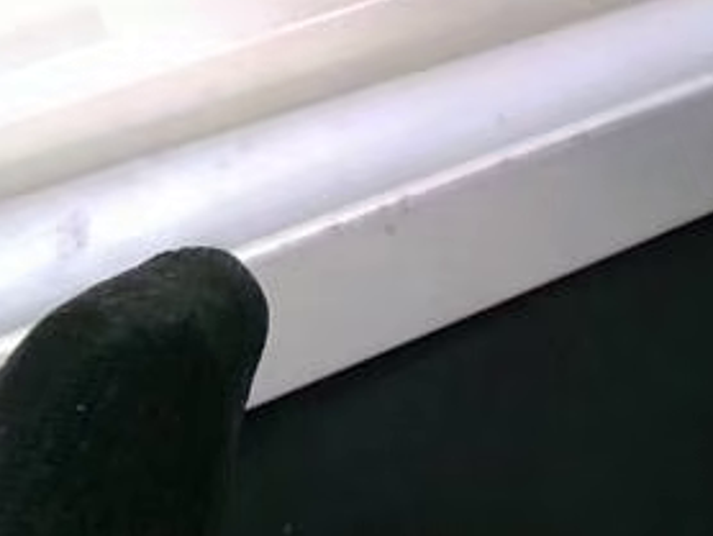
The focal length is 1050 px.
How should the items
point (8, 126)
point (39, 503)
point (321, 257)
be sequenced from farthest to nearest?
point (8, 126), point (321, 257), point (39, 503)

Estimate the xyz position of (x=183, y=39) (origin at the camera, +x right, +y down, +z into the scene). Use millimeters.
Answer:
(-42, -55, 260)

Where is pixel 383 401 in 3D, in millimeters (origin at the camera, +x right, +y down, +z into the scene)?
(5, 24, 198)

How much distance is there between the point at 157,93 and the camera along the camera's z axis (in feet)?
0.718

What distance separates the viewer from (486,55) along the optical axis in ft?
0.682

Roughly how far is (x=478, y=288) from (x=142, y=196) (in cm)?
6.3

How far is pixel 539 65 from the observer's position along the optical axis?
203 mm

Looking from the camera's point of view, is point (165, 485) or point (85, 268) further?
point (85, 268)

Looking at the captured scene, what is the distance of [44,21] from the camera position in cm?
26.6

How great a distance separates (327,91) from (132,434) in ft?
0.507

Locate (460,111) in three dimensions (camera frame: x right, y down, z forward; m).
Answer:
(0.020, -0.030, 0.199)

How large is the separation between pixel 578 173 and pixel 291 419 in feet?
0.226

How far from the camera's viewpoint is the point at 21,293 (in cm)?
18.4

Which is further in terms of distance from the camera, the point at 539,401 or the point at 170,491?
the point at 539,401

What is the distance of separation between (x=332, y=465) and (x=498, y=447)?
0.029 m

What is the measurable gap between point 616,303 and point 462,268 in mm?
32

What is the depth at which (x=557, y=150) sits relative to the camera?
0.607 feet

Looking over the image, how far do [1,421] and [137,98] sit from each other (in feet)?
0.500

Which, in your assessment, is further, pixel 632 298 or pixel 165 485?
pixel 632 298

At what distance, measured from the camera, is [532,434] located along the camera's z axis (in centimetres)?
18.8

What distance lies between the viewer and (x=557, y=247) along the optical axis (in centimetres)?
20.2

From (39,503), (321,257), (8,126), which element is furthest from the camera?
(8,126)

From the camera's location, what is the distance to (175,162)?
0.654ft
